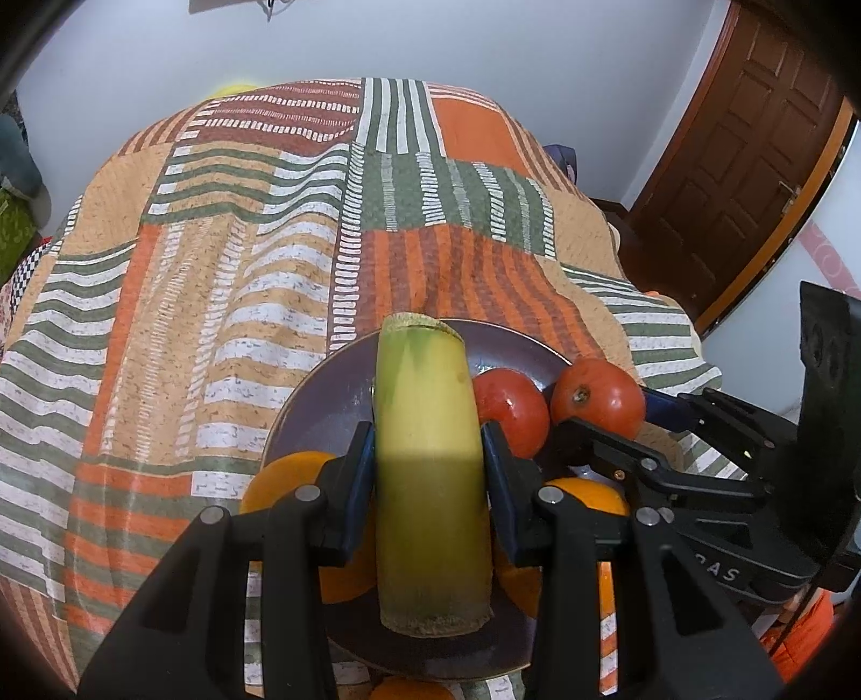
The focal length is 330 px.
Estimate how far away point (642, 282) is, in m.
1.466
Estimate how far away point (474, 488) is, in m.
0.095
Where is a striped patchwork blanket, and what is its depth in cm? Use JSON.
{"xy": [258, 229], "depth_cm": 22.3}
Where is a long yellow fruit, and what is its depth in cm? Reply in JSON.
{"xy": [435, 569], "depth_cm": 7.9}
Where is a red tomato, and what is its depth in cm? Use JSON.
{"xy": [506, 394], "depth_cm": 14.2}
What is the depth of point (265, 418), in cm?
15.0
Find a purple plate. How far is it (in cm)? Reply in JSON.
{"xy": [321, 414], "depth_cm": 15.6}
